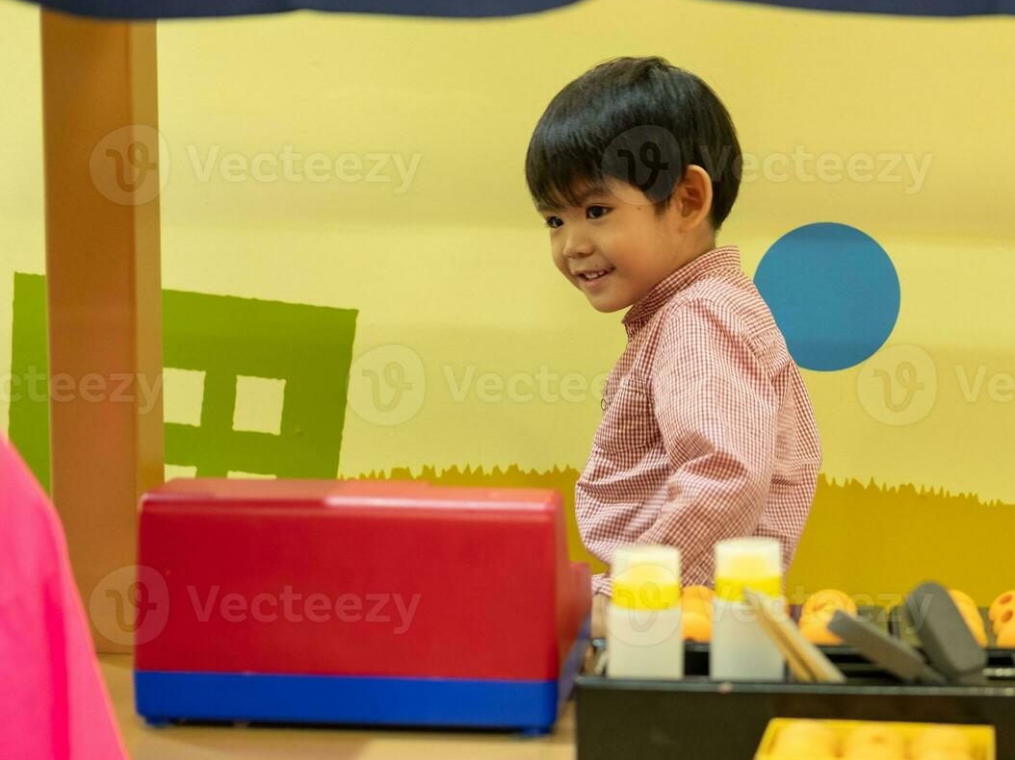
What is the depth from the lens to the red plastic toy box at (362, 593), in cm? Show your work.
Edges: (137, 598), (586, 610)
Actual size parallel to the image plane ≈ 32.9 cm
Size in pixels = √((586 − 137)² + (610 − 598)²) = 449 px
Focal length ≈ 4450 px
Depth = focal length × actual size ÷ size in pixels = 4450 × 32.9 ÷ 449 = 326.1 cm
